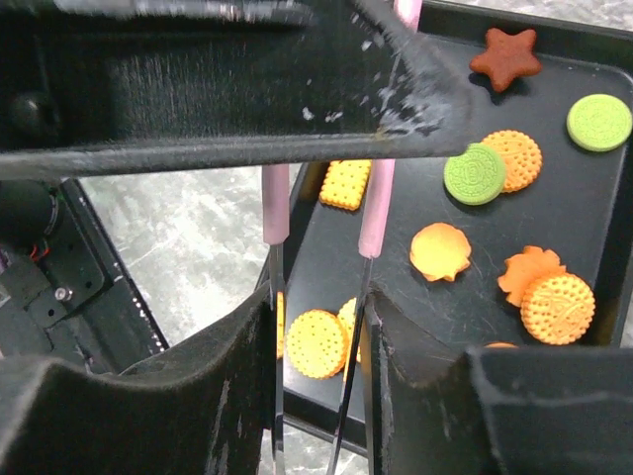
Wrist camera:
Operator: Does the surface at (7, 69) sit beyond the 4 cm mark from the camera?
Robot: Yes.
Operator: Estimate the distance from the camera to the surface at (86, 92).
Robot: 7.1 cm.
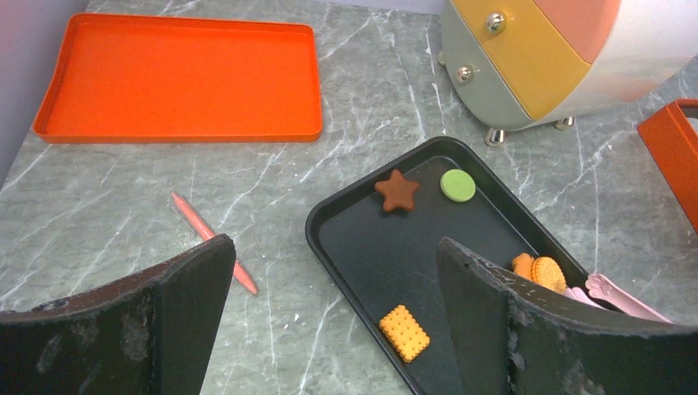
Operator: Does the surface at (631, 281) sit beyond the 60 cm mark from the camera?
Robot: No.
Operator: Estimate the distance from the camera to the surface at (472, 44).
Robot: 44.4 cm.
